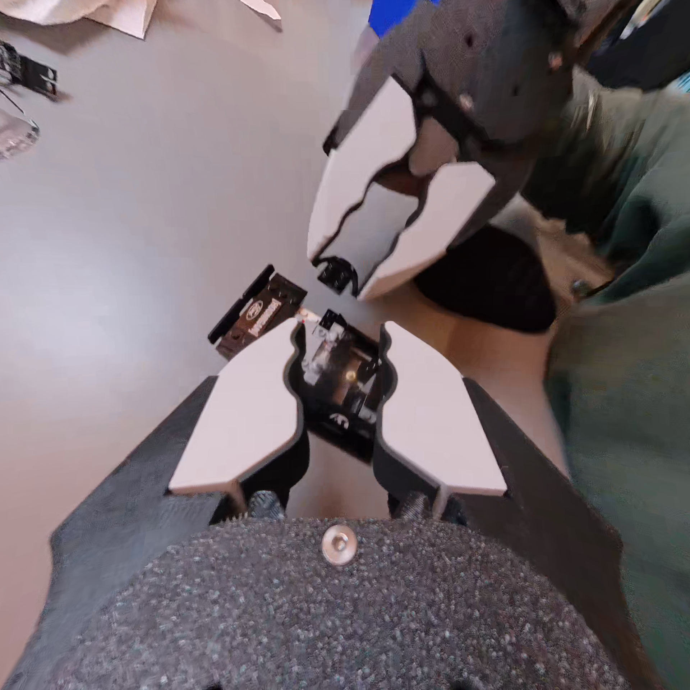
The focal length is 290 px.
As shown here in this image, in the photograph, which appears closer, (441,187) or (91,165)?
(441,187)

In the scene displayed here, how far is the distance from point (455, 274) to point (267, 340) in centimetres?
21.9

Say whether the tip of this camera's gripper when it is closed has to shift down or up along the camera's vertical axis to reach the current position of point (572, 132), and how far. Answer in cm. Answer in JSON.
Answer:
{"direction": "up", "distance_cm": 17.5}

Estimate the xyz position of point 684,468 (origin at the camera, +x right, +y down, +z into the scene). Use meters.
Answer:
(0.227, 0.083, 0.193)

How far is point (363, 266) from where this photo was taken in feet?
0.846

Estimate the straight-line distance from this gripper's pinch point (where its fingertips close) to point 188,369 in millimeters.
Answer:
98

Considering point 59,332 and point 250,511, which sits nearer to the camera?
point 250,511

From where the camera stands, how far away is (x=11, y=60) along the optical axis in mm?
195

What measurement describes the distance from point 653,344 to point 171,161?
39.6cm

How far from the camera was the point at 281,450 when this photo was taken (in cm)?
6.9

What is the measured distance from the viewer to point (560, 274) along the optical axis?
1.860 meters

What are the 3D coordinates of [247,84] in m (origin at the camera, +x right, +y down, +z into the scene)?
(-0.102, -0.272, 0.302)

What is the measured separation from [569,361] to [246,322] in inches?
11.23

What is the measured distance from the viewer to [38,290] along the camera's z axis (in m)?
0.158

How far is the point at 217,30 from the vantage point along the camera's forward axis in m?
0.321

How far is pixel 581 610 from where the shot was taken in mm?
45

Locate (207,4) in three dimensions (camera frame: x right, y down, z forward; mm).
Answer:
(-159, -395, 335)

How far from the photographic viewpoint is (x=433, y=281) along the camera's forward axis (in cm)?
26.5

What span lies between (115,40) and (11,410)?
328 millimetres

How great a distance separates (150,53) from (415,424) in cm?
39.8

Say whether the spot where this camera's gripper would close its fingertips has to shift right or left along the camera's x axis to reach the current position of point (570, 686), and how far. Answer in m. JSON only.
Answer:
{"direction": "right", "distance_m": 0.029}

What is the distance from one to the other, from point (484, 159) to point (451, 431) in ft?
0.473

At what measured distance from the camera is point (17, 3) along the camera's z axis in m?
0.216

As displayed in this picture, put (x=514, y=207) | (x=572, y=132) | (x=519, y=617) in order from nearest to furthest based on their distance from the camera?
1. (x=519, y=617)
2. (x=572, y=132)
3. (x=514, y=207)

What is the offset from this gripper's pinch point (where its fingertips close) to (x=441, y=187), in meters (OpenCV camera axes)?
(0.051, -0.072, 0.007)

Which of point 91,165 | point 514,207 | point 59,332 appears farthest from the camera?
point 514,207

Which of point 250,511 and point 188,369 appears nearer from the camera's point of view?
point 250,511
